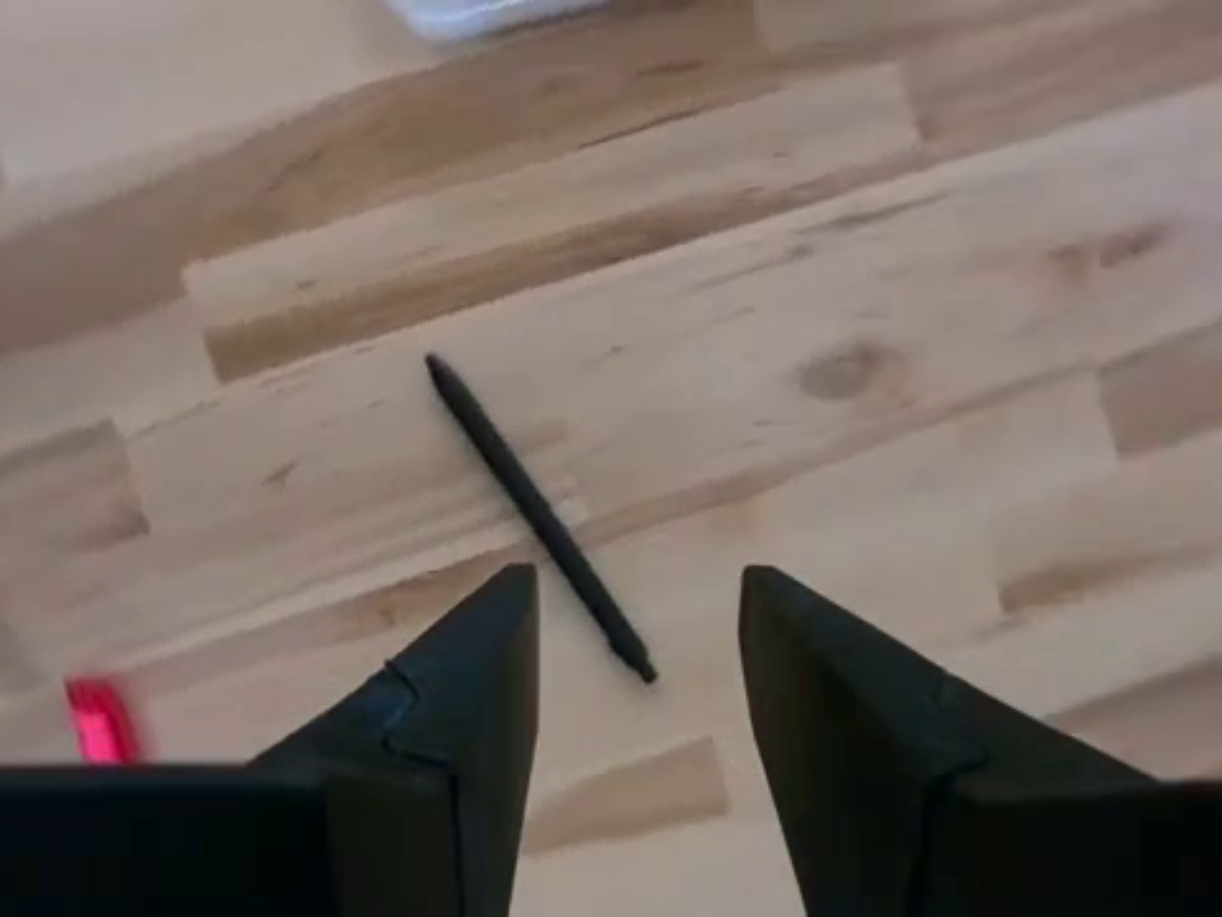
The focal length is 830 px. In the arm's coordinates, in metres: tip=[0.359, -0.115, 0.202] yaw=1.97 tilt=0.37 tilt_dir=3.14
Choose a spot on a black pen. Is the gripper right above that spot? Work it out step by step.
Black pen: at (459, 398)
Spot straight below the gripper: (525, 512)
Offset right in the image ≈ -0.024 m
Offset up in the image ≈ 0.041 m
Image right, in the arm's axes = (cos(yaw), sin(yaw)) = (cos(1.97), sin(1.97)) = (-0.389, 0.921)
Image up, in the arm's axes = (-sin(yaw), cos(yaw)) = (-0.921, -0.389)
Move = offset right · image right + offset up · image up = -0.024 · (-0.389, 0.921) + 0.041 · (-0.921, -0.389) = (-0.028, -0.038) m
Target = tip + move = (0.359, -0.115) + (-0.028, -0.038) = (0.331, -0.153) m
Length of the move = √((-0.028)² + (-0.038)²) = 0.047 m
Lined up (within 0.02 m)? 0.047 ≥ 0.02, so no
